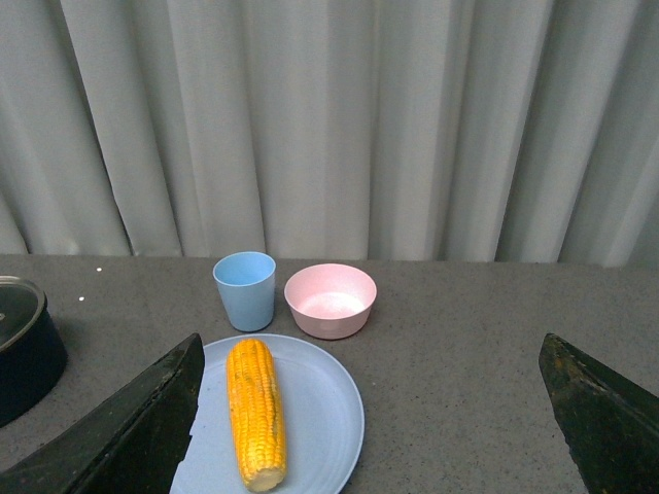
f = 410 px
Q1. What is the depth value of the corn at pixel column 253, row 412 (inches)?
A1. 14.5

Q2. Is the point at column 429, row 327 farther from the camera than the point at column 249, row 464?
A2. yes

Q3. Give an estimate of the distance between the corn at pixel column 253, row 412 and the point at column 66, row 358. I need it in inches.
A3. 11.0

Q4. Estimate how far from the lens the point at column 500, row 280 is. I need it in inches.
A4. 24.7

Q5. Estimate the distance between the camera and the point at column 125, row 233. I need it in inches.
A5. 27.1

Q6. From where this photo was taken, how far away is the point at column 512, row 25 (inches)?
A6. 20.2

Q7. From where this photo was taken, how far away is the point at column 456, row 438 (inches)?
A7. 15.6

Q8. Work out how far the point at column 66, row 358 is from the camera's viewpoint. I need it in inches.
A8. 19.3

